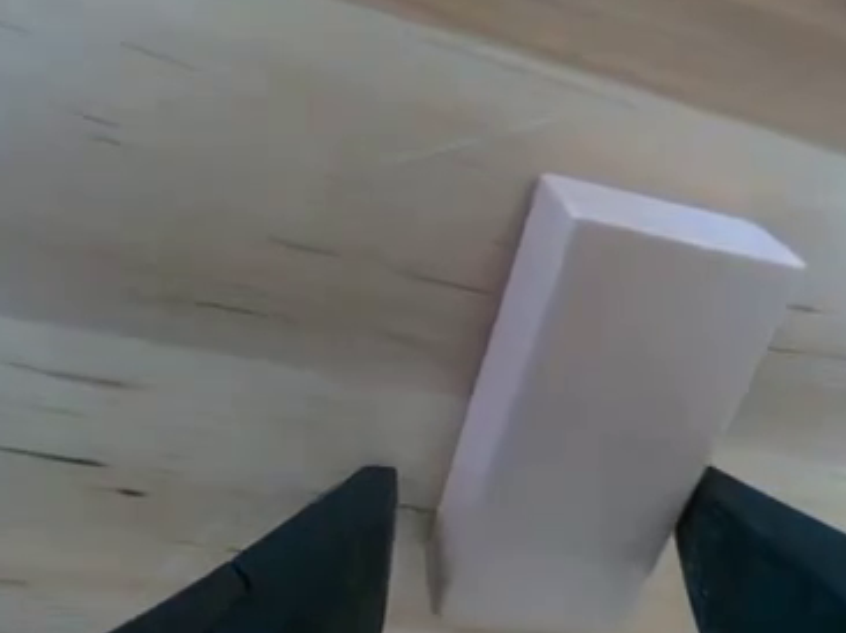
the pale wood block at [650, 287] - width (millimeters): 30
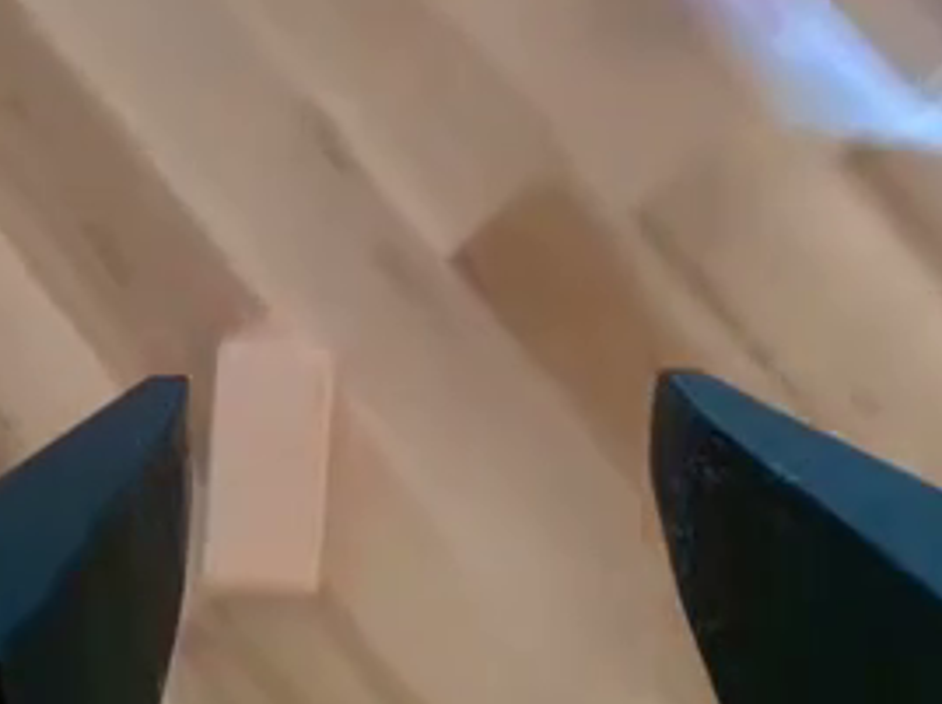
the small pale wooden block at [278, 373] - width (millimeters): 31
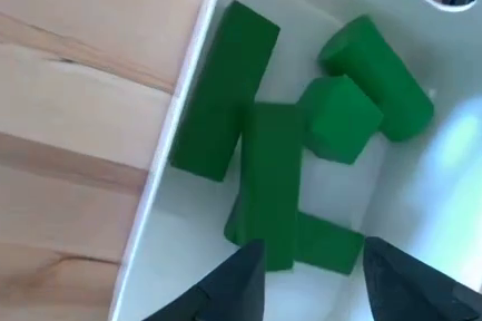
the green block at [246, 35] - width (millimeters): 25
